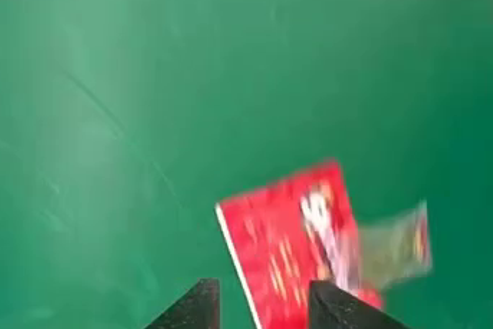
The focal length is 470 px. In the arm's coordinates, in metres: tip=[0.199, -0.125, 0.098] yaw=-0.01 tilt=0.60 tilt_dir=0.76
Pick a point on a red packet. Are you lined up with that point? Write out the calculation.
Red packet: pixel (288, 226)
Where the gripper would land if lowered straight down: (145, 275)
Gap right in the picture ≈ 0.068 m
Gap up in the picture ≈ 0.021 m
Picture right, in the arm's axes = (cos(yaw), sin(yaw)) = (cos(-0.01), sin(-0.01)) = (1.000, -0.010)
Picture up, in the arm's axes = (-sin(yaw), cos(yaw)) = (0.010, 1.000)
Move = gap right × picture right + gap up × picture up = 0.068 × (1.000, -0.010) + 0.021 × (0.010, 1.000) = (0.068, 0.020) m
Goal = tip + move = (0.199, -0.125) + (0.068, 0.020) = (0.267, -0.105) m
Length of the move = √(0.068² + 0.020²) = 0.071 m
Lined up (within 0.02 m)? 0.071 ≥ 0.02, so no
